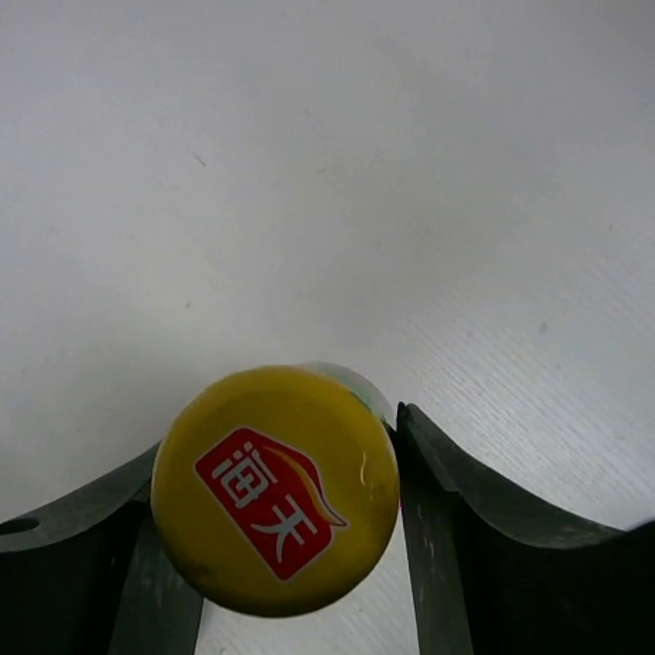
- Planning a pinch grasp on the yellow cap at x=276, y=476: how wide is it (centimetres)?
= 3.8
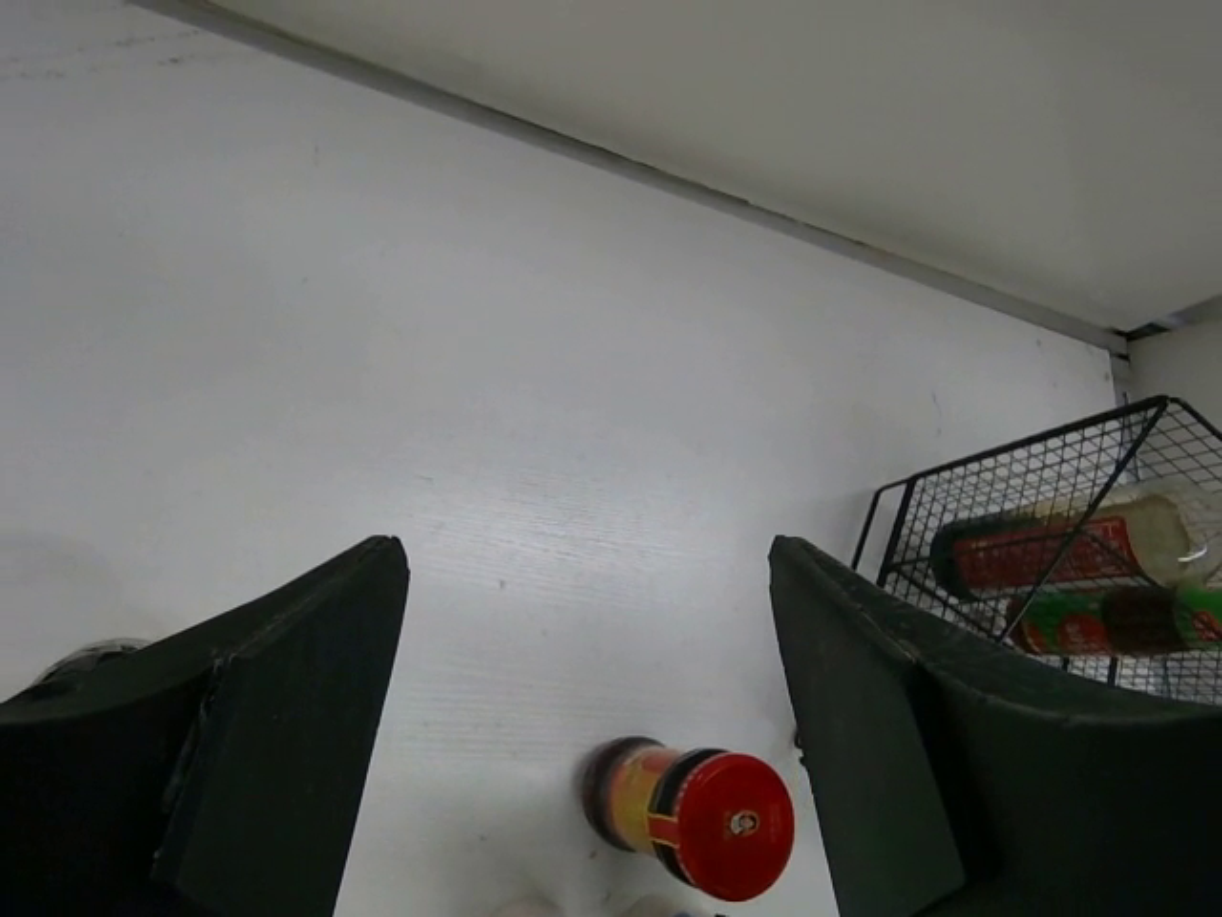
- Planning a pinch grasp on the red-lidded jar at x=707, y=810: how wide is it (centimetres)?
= 5.9
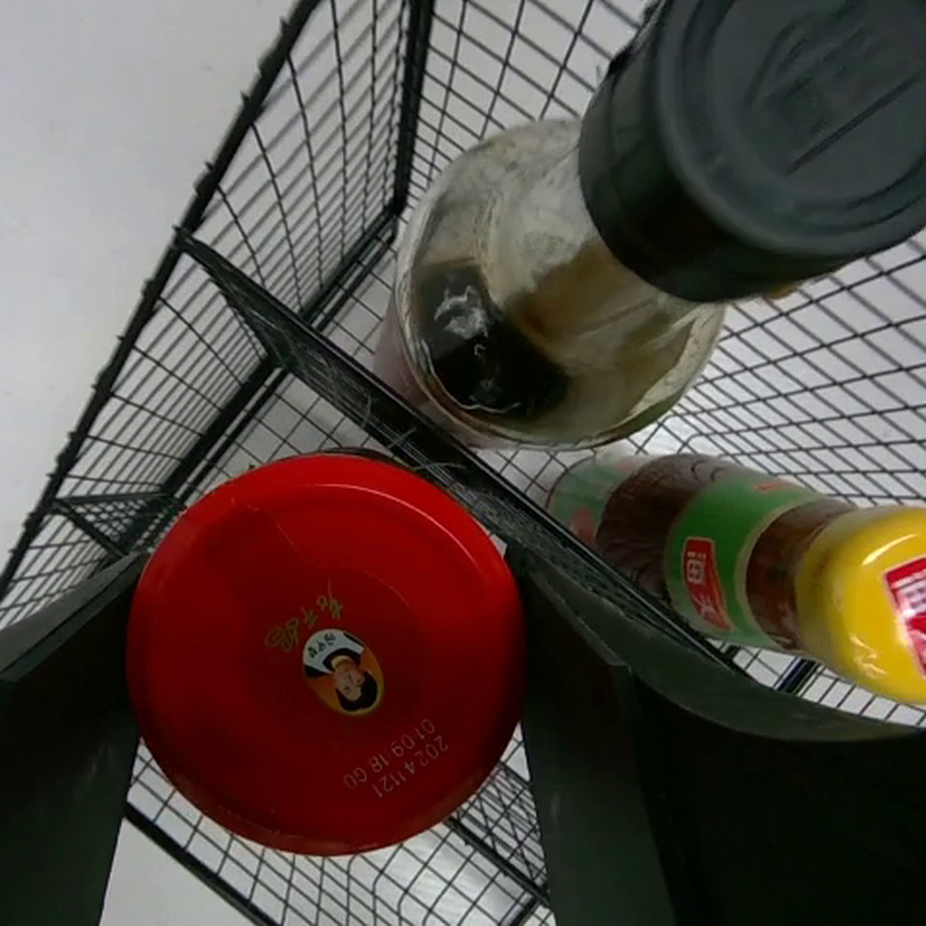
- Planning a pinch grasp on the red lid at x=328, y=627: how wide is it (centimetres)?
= 6.1
